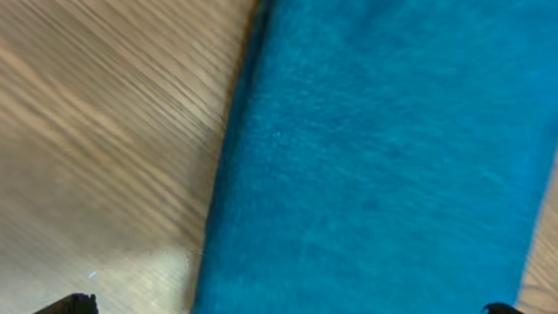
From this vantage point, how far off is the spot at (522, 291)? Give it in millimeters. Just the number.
327

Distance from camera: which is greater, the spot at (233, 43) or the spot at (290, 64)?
spot at (233, 43)

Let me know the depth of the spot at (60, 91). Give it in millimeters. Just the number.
235

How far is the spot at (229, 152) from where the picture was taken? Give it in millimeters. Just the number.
228

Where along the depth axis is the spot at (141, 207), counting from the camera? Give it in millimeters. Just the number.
247

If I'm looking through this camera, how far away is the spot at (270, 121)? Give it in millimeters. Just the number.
222

